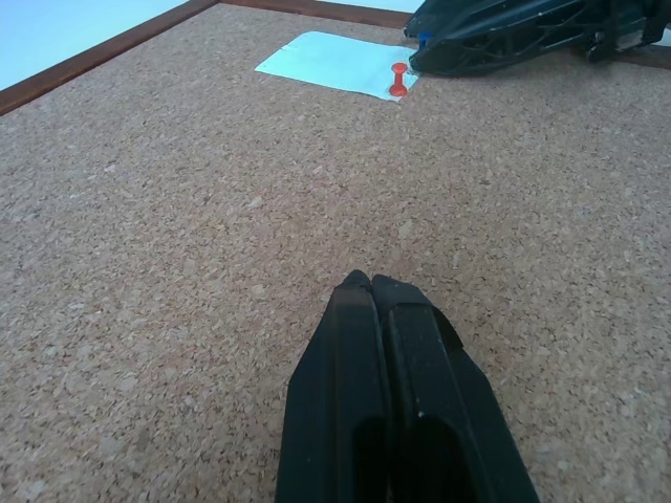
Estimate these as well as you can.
Between pixel column 101, row 178 and pixel column 576, row 408, the one that lies farther from the camera is pixel column 101, row 178.
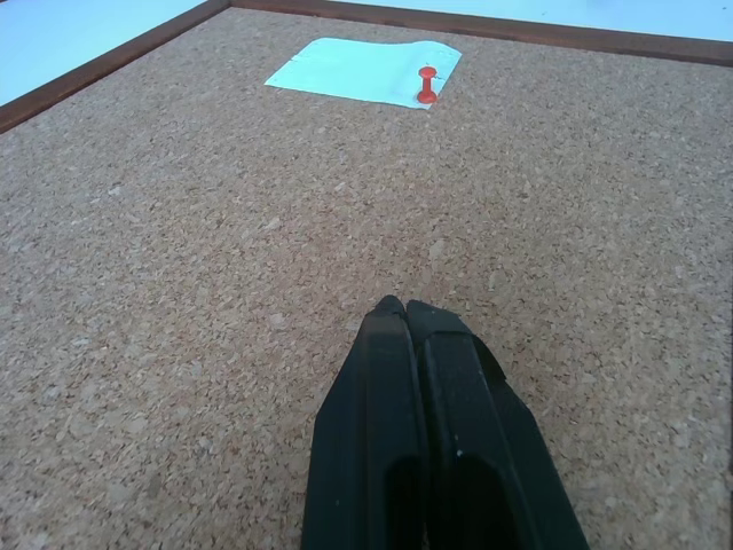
Between pixel column 285, row 392 and pixel column 543, row 225, the one that lies farther from the camera is pixel column 543, row 225.
